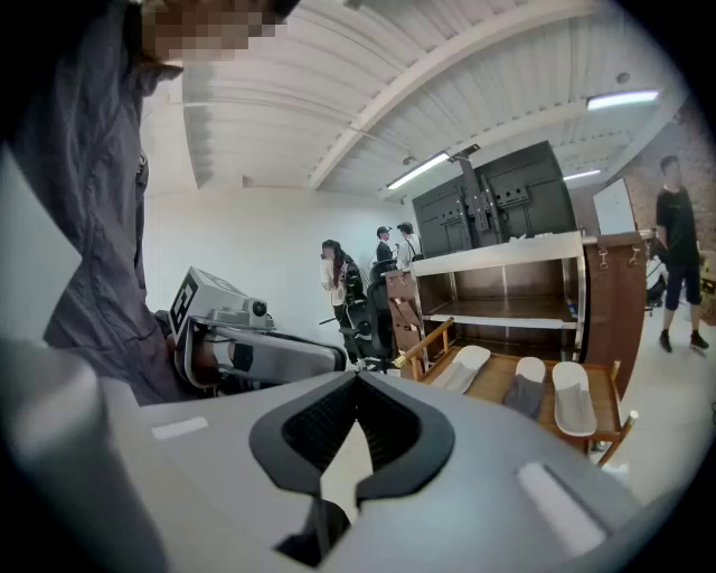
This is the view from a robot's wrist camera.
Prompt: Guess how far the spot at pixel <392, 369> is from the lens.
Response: Looks like 64.3 in.

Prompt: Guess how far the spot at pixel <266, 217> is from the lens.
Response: Looks like 95.3 in.

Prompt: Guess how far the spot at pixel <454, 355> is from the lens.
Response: Looks like 25.4 in.

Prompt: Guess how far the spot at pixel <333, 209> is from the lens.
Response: Looks like 124.7 in.

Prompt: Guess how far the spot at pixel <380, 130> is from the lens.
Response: Looks like 76.0 in.

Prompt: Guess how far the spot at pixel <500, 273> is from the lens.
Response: Looks like 33.7 in.

